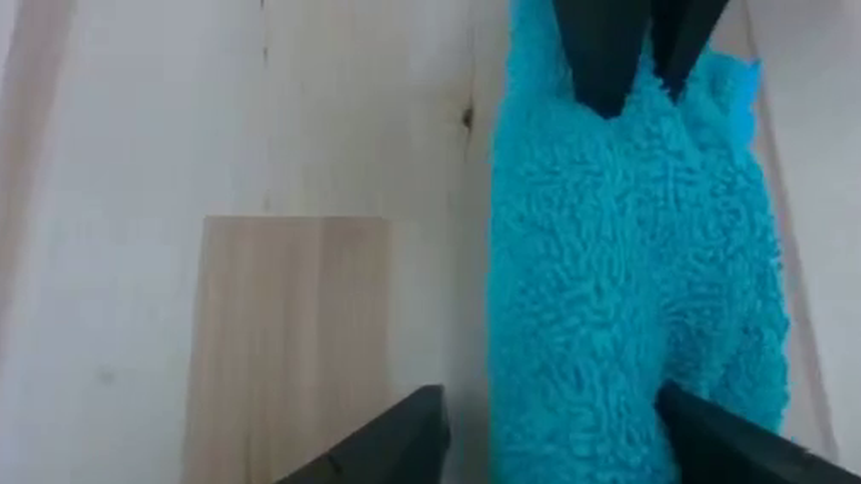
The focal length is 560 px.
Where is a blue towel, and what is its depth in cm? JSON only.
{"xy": [636, 295], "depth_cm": 9.7}
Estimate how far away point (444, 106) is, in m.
0.115
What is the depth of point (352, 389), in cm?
10.0
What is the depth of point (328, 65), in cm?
11.4
